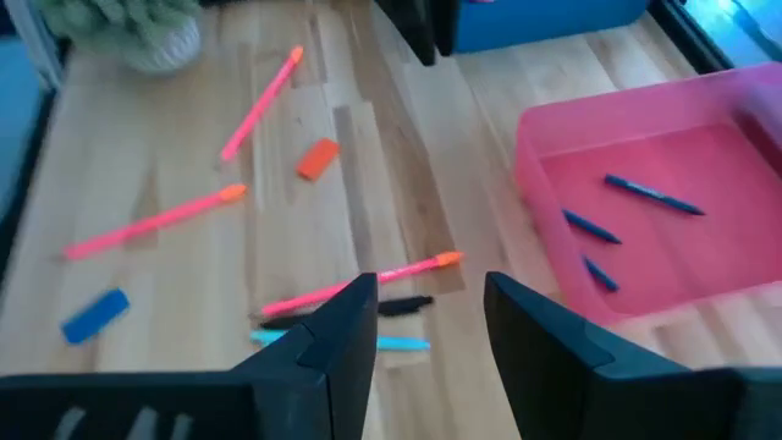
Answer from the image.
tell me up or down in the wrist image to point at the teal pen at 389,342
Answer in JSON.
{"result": "down"}
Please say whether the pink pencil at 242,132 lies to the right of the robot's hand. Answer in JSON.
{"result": false}
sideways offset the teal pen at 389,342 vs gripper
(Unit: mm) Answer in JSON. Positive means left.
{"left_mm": 19}
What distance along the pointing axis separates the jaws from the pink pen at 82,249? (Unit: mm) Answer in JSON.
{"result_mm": 237}
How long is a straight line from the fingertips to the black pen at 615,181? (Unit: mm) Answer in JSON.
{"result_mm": 336}
